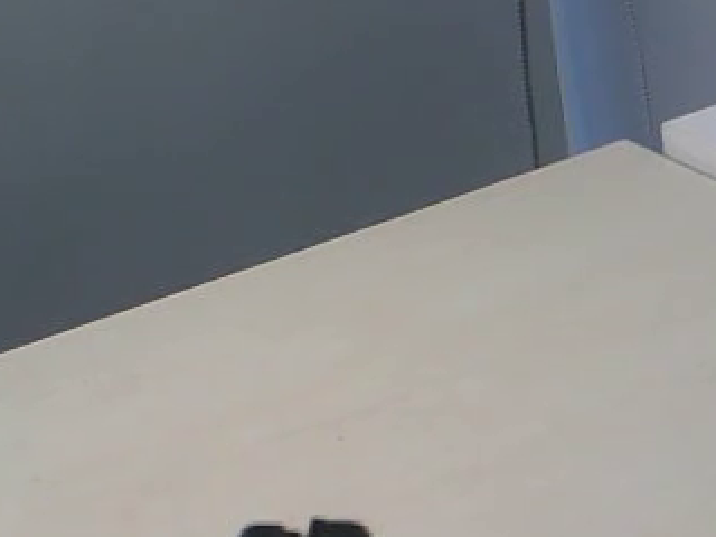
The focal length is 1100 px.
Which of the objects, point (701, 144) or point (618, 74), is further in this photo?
point (618, 74)

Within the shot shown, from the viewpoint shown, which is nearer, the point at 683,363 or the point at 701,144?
the point at 683,363

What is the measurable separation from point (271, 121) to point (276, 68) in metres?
0.045

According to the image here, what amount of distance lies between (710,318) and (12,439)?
0.350 meters

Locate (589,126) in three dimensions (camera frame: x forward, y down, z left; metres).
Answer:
(1.025, -0.129, -0.211)

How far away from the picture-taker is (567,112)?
1.029 metres

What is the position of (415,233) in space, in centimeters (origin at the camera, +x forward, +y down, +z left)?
(66.7, -2.1, -3.4)

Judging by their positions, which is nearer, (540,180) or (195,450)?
(195,450)

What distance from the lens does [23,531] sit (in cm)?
48.9

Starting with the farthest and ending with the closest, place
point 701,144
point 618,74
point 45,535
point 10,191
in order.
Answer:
point 618,74 → point 10,191 → point 701,144 → point 45,535

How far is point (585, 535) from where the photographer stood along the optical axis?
1.341ft

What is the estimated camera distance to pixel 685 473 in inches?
16.86

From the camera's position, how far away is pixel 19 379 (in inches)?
24.43

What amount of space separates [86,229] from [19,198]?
2.37 inches

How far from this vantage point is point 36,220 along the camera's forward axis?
90.1 cm

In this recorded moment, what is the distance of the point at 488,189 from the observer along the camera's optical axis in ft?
2.293

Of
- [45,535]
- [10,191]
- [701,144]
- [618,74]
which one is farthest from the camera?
[618,74]

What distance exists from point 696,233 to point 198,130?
46.4cm

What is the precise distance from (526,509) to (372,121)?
59.2cm

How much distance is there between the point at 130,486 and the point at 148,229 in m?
0.462

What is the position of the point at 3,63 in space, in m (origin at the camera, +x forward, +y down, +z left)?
(0.850, -0.158, 0.274)

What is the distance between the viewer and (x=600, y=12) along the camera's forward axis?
38.28 inches

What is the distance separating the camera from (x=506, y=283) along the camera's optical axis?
23.14 inches
